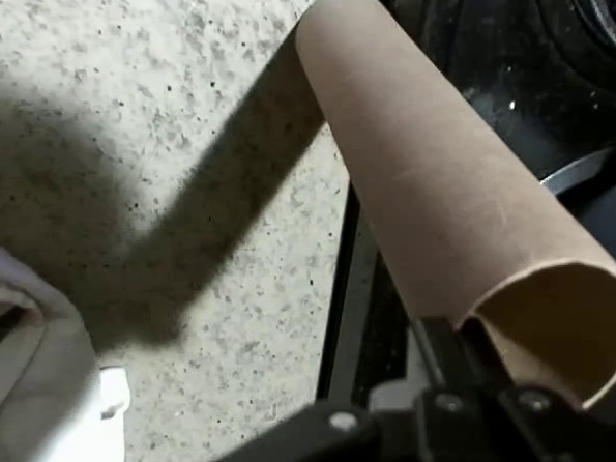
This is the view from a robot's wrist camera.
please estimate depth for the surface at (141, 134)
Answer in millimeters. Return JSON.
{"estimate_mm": 407}
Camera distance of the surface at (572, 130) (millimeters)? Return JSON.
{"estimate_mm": 439}
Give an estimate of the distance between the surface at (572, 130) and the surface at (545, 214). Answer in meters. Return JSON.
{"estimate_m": 0.289}
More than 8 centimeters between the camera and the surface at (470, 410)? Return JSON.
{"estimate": true}
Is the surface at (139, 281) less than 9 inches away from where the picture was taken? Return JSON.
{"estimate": false}
